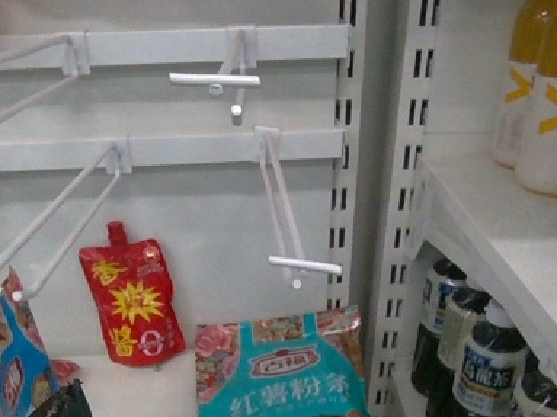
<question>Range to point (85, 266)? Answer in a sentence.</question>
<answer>The camera's distance to point (85, 266) comes out to 648 mm.</answer>
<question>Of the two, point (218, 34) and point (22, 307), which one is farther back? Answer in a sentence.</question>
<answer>Given point (218, 34) and point (22, 307), the farther one from the lens is point (218, 34).</answer>
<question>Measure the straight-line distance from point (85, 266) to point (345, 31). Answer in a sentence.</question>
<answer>A string stretched from point (85, 266) to point (345, 31) would measure 370 mm.</answer>
